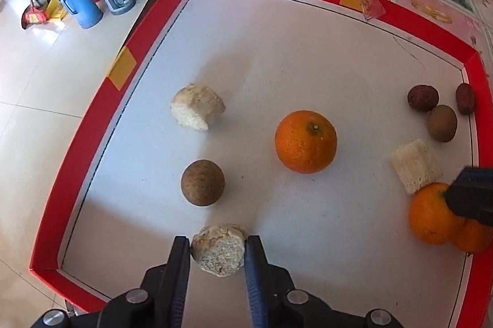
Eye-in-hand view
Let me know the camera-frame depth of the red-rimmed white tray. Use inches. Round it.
7 in

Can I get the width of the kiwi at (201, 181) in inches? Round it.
1 in

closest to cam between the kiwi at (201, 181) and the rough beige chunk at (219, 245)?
the rough beige chunk

